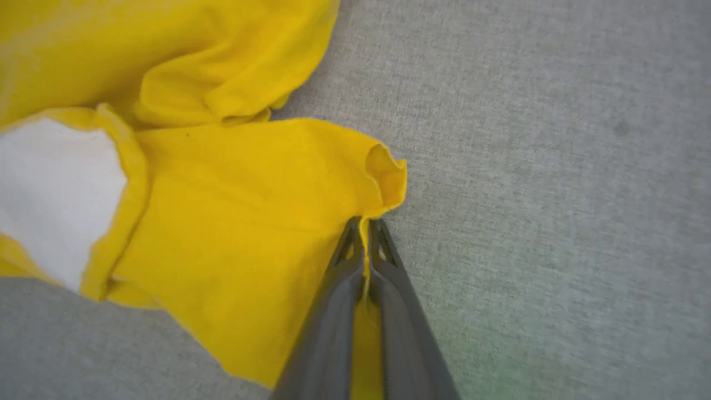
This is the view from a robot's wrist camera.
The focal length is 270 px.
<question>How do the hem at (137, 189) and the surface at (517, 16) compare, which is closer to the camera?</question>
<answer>The hem at (137, 189)</answer>
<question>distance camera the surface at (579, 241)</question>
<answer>~90 millimeters</answer>
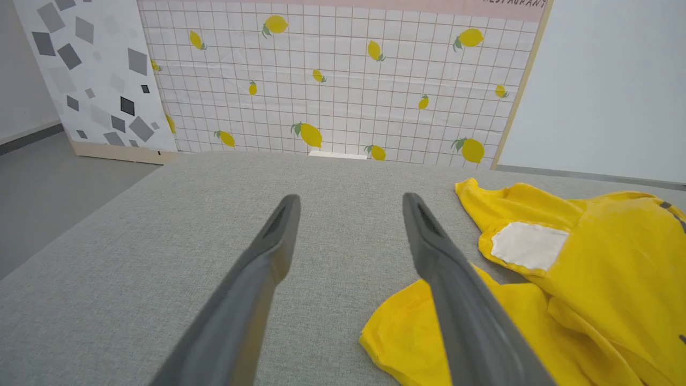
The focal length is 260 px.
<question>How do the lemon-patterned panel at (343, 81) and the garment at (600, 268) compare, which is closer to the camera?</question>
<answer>The garment</answer>
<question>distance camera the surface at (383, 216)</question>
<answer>~306 millimeters</answer>
